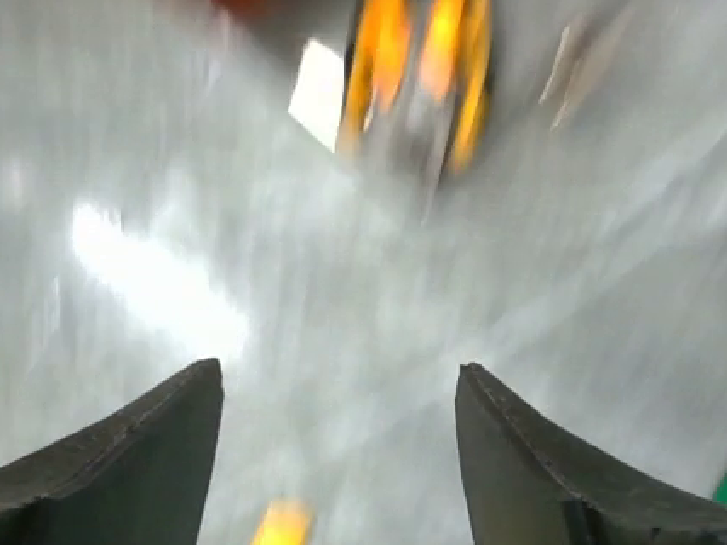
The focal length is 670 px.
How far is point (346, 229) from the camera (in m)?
0.31
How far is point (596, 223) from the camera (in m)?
0.30
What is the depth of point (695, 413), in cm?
29.9
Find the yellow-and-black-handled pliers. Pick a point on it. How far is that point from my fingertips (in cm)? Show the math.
Where the fingertips would meet: at (334, 376), depth ≈ 14.9 cm
Yellow-and-black-handled pliers: at (419, 48), depth ≈ 28.9 cm
Ahead = object depth - fingertip depth = 28.9 - 14.9 = 14.0 cm
Right of the fingertips ≈ 3.2 cm
Down from the fingertips ≈ -12.4 cm
Total distance = √(ahead² + right² + down²) = √(14.0² + 3.2² + (-12.4)²) = 19.0 cm
